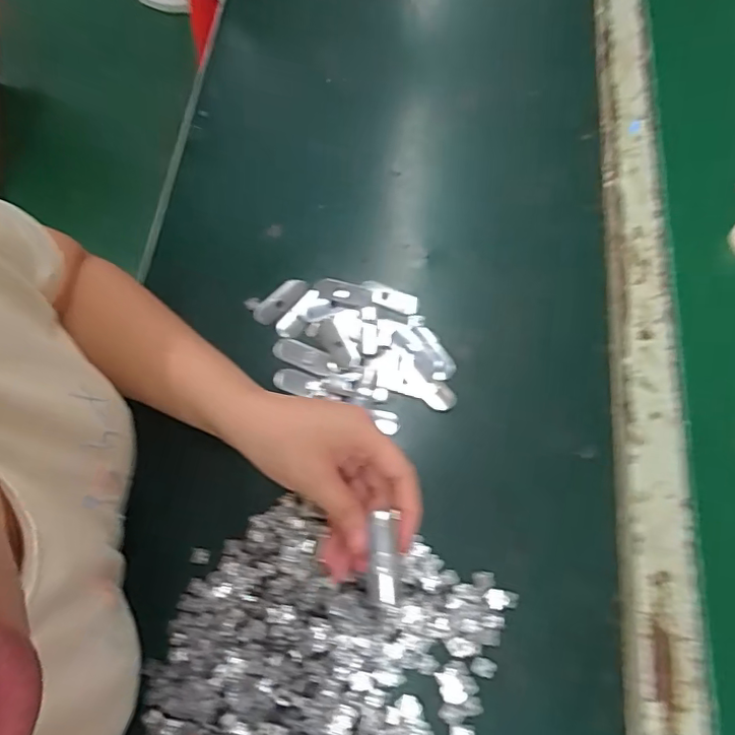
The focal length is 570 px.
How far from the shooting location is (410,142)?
0.54 m

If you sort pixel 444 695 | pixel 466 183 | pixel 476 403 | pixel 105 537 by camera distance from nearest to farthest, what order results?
pixel 105 537
pixel 444 695
pixel 476 403
pixel 466 183

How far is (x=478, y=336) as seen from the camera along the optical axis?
466 millimetres

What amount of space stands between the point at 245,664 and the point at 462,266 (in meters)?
0.34

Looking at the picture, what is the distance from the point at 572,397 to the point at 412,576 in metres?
0.18

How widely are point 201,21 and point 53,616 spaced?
1.06m

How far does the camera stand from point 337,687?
0.37 meters

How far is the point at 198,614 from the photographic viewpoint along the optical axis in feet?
1.26

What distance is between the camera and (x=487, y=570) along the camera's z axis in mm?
402

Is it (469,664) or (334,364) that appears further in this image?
(334,364)

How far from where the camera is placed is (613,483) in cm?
42.7

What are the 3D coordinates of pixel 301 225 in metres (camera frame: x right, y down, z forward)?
(-0.059, -0.126, 0.506)

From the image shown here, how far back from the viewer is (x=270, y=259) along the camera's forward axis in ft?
1.61

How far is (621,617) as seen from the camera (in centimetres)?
39.2

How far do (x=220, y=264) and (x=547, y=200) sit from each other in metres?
0.30

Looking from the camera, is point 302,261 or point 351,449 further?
point 302,261

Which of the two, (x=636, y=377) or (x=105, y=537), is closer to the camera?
(x=105, y=537)

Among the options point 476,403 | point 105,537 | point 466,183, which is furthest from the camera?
point 466,183

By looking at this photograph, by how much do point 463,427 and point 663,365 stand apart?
0.17 metres

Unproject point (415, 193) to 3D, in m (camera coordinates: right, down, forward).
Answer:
(0.044, -0.159, 0.520)

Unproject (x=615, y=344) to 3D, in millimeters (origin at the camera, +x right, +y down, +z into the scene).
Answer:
(203, -19, 466)

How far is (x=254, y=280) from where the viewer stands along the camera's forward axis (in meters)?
0.48

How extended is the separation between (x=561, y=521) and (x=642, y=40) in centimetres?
49.7
